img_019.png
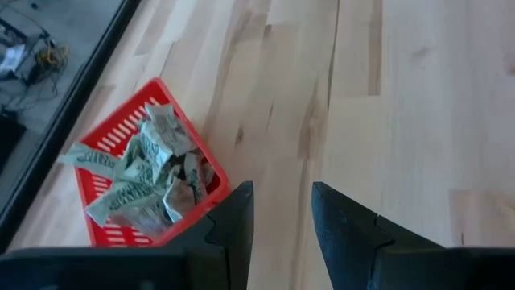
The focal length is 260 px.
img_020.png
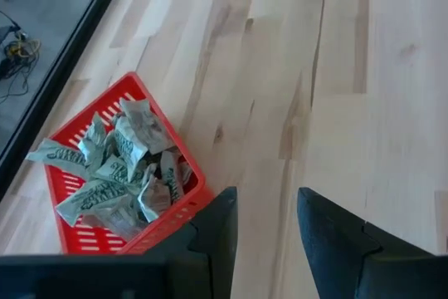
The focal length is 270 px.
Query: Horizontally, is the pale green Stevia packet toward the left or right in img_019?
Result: left
